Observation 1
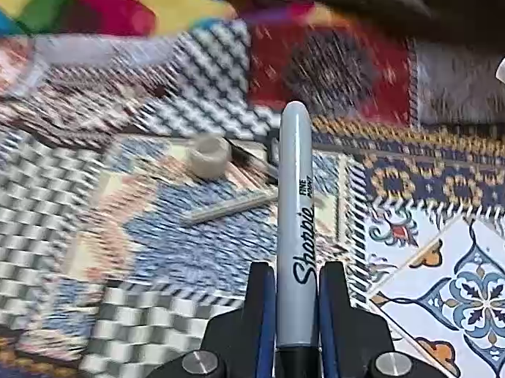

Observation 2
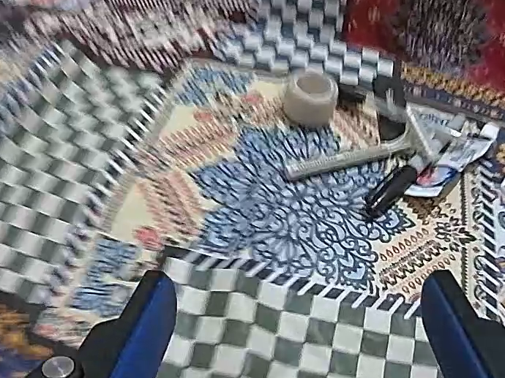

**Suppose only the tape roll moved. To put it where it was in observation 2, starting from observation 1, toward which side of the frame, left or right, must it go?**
right

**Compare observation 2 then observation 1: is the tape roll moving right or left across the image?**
left

